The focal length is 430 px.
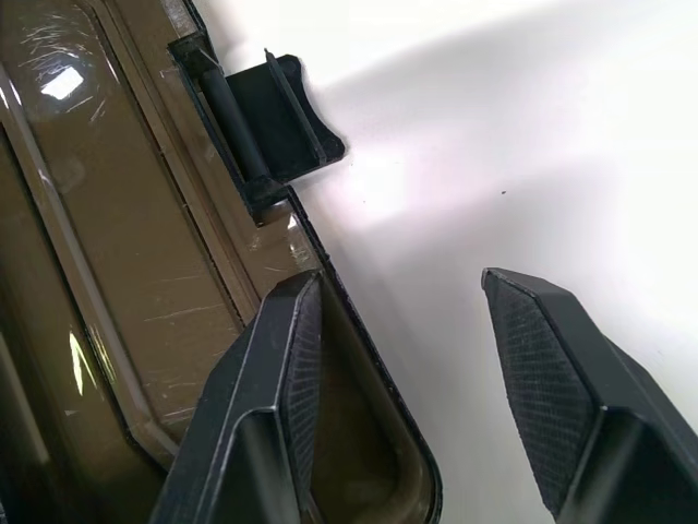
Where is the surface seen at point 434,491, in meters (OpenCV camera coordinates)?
(0.019, 0.048, 0.088)

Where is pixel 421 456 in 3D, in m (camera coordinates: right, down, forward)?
(0.017, 0.042, 0.092)

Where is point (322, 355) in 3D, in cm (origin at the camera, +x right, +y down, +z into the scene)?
(-0.5, 2.3, 10.3)

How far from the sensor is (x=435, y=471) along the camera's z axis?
90mm

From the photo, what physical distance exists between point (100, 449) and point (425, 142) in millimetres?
111

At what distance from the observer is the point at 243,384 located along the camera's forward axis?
0.063 meters

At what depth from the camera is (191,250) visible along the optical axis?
0.346ft

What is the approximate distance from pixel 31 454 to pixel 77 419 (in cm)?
1.0

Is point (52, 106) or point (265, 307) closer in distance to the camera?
point (265, 307)

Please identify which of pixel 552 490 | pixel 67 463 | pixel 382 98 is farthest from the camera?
pixel 382 98

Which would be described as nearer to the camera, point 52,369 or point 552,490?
point 552,490

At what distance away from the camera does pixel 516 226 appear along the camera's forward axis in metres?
0.118

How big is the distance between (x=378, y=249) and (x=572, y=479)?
0.217ft

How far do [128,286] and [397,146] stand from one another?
3.13 inches

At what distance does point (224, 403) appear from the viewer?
0.201 ft

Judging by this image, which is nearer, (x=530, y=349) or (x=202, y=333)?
(x=530, y=349)

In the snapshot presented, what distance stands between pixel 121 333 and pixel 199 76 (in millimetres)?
68

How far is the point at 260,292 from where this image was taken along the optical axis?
10.5 centimetres

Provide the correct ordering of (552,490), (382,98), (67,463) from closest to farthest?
(552,490) < (67,463) < (382,98)

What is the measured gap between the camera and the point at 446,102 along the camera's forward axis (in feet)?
0.414

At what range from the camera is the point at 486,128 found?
125 millimetres

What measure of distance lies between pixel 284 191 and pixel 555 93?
0.286 ft

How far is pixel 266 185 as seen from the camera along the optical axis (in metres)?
0.108
